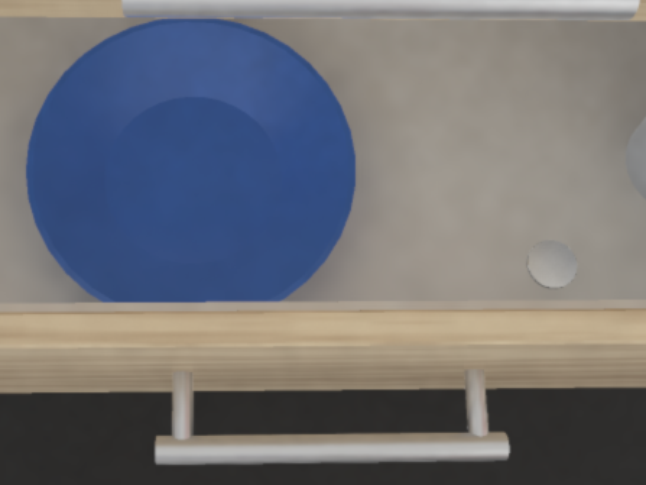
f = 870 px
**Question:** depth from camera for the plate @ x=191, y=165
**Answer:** I'd estimate 0.424 meters.

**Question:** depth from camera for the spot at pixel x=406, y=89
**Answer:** I'd estimate 0.453 meters.

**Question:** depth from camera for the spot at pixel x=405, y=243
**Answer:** I'd estimate 0.429 meters.

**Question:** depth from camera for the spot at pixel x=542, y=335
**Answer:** I'd estimate 0.296 meters.

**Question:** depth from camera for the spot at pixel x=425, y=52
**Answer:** I'd estimate 0.460 meters.

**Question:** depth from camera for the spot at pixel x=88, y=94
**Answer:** I'd estimate 0.416 meters.

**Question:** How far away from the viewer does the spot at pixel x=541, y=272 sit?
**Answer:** It's 0.430 meters away.

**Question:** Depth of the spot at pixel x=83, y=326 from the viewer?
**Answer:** It's about 0.279 meters away.

